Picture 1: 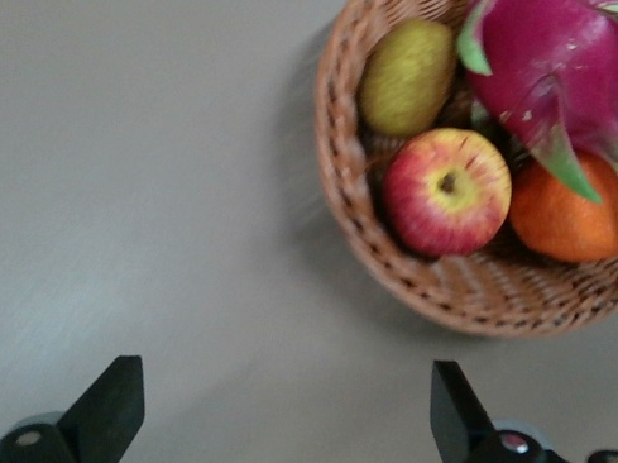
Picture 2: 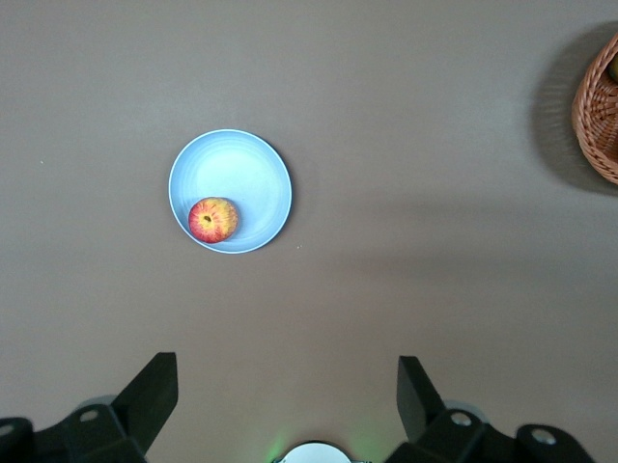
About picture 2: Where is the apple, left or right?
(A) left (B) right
(A)
